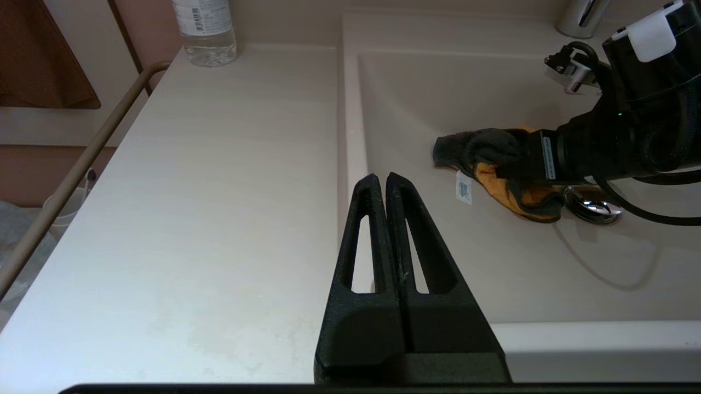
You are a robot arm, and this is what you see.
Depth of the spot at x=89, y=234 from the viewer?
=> I'd estimate 30 centimetres.
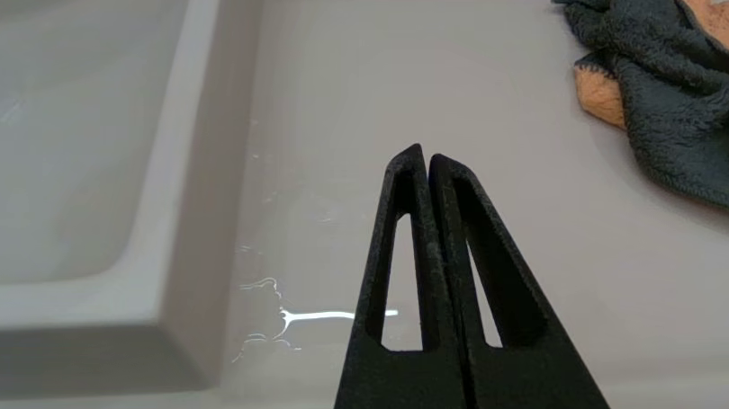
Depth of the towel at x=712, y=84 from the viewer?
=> I'd estimate 26 centimetres.
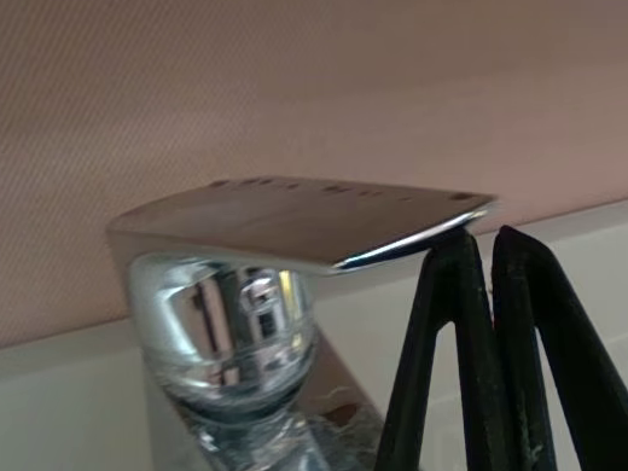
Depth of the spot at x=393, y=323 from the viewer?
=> I'd estimate 32 centimetres.
